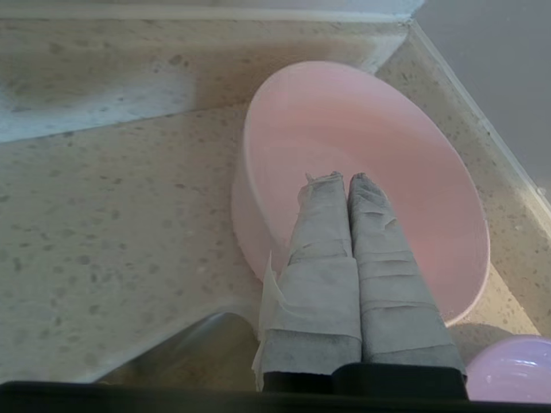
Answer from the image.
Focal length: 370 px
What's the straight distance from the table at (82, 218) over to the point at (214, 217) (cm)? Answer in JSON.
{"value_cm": 5}
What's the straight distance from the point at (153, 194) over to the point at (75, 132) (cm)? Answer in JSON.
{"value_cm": 4}
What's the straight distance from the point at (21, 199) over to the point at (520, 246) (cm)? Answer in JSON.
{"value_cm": 27}
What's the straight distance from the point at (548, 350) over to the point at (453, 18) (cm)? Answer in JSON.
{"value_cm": 21}
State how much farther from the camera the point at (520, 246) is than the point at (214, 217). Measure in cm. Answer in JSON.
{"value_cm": 6}
